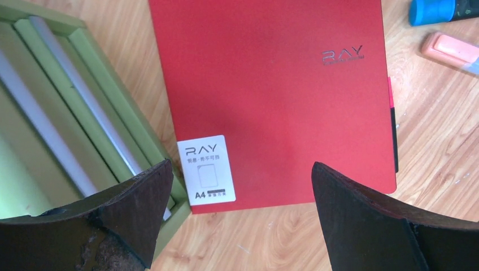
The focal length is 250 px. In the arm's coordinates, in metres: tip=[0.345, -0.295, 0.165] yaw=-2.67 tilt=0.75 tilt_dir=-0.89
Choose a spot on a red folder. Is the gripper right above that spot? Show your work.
Red folder: pixel (273, 64)
Going straight down, the gripper lands at: (263, 135)
Gap right in the image ≈ 0.009 m
Gap up in the image ≈ 0.076 m
Image right, in the arm's axes = (cos(yaw), sin(yaw)) = (cos(-2.67), sin(-2.67)) = (-0.891, -0.454)
Image up, in the arm's axes = (-sin(yaw), cos(yaw)) = (0.454, -0.891)
Move = gap right * image right + gap up * image up = 0.009 * (-0.891, -0.454) + 0.076 * (0.454, -0.891) = (0.026, -0.072) m
Target = tip + move = (0.345, -0.295) + (0.026, -0.072) = (0.371, -0.367) m
Length of the move = sqrt(0.026^2 + (-0.072)^2) = 0.077 m
Lined up (within 0.02 m)? 0.077 >= 0.02, so no
